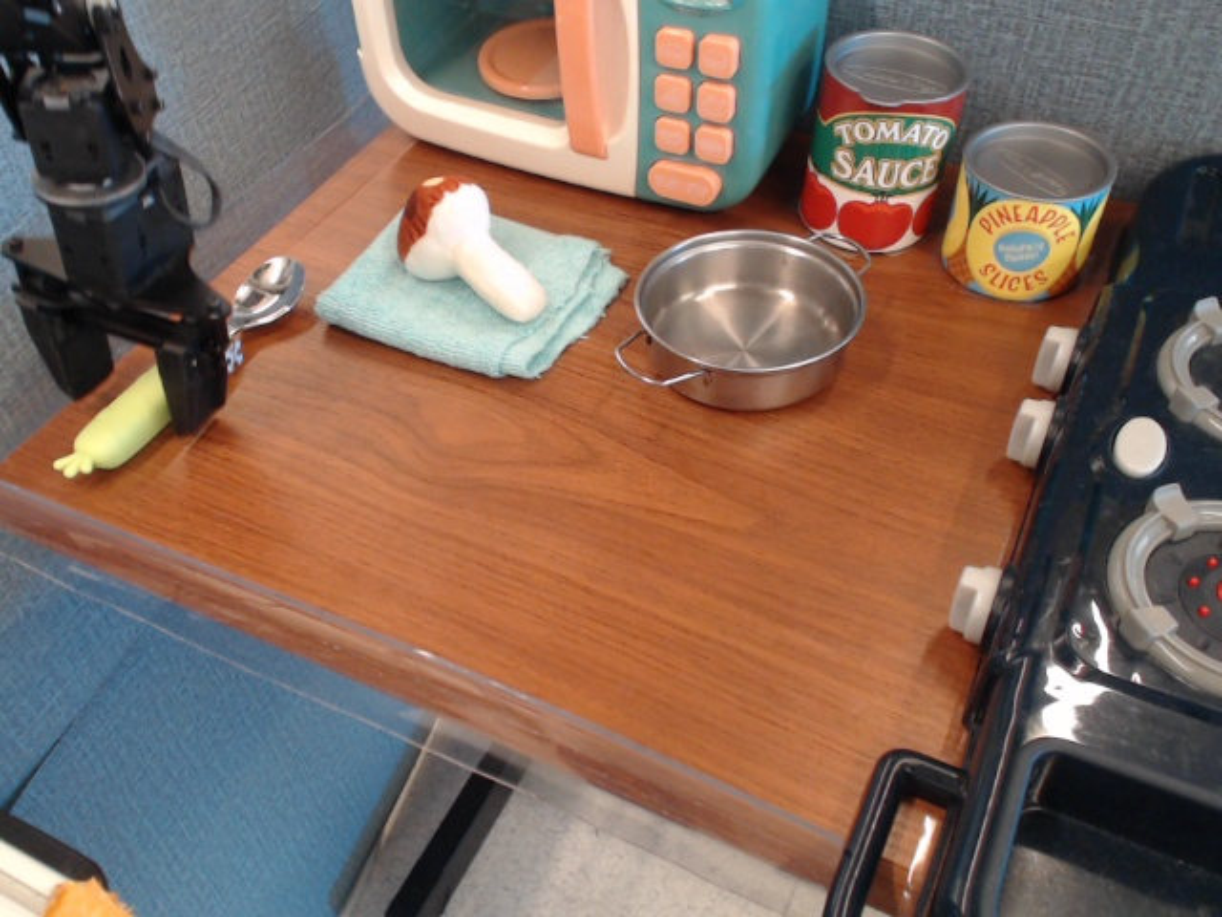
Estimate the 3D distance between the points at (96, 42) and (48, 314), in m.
0.130
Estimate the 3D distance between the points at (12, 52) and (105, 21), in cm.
3.2
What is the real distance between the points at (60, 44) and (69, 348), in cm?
15.4
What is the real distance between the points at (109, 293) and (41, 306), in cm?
4.1
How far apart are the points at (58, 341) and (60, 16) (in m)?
0.164
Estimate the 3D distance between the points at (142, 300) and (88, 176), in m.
0.051
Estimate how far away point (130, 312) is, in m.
0.472
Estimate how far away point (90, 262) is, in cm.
44.2
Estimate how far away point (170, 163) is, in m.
0.450
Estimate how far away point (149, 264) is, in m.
0.456
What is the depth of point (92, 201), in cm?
41.6
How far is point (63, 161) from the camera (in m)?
0.413
